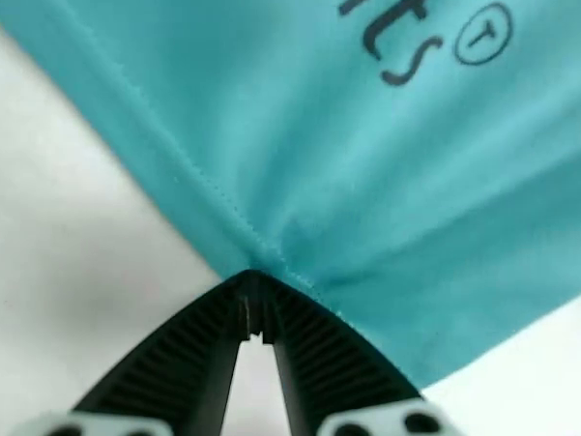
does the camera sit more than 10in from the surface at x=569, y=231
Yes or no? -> No.
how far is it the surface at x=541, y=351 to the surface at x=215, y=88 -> Around 4.8in.
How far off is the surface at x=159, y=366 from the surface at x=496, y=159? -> Around 3.8in.
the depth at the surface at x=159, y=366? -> Around 3.5in.
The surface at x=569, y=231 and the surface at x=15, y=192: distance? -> Around 5.7in.
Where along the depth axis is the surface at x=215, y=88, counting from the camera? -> Around 4.2in.
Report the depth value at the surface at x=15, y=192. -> Around 4.3in.
